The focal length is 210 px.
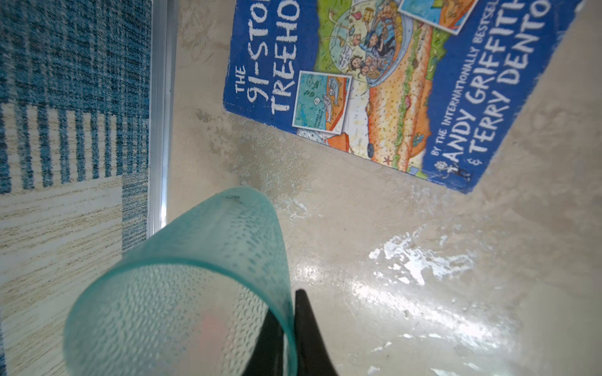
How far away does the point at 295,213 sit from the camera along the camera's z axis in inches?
7.98

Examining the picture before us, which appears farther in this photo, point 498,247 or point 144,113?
point 144,113

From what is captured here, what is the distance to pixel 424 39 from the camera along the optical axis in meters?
0.130

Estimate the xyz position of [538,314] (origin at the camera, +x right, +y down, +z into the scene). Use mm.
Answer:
(194, 96, 164)

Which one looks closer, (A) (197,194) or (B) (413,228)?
(B) (413,228)

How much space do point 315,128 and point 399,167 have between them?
0.066m

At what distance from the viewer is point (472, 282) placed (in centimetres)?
17.2

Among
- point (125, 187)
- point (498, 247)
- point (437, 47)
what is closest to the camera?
point (437, 47)

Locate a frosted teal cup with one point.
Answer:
(201,276)

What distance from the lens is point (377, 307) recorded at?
19.7cm

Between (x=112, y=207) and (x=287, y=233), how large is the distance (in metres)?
0.228

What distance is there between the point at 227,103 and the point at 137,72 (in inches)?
6.79

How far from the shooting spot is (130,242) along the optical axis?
30.2cm

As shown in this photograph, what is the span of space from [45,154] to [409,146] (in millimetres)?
311

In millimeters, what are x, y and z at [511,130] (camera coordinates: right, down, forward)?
(159, -34, 149)

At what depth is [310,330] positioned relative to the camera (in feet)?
0.225

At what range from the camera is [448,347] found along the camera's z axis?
7.32 inches

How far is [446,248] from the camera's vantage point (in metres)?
0.173
